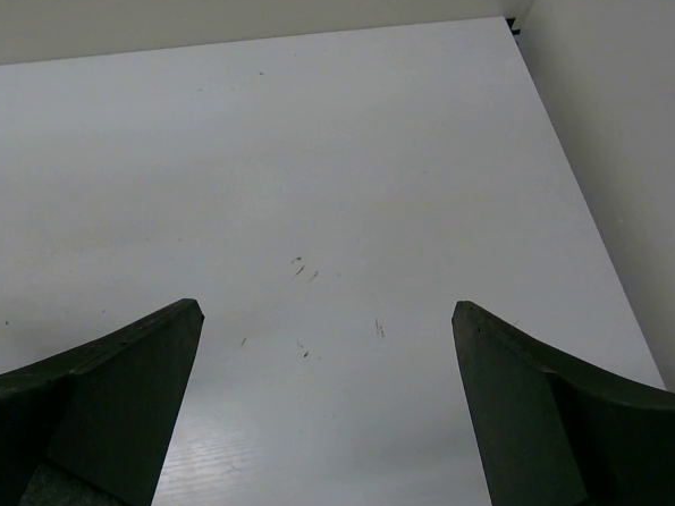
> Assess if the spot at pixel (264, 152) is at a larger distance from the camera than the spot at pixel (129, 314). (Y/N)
Y
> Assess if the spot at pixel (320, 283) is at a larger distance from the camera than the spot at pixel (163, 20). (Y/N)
N
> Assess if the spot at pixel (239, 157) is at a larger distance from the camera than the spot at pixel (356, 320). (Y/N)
Y
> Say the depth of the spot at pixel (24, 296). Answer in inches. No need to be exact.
About 15 inches
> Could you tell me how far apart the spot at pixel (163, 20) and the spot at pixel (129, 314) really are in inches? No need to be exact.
About 12 inches
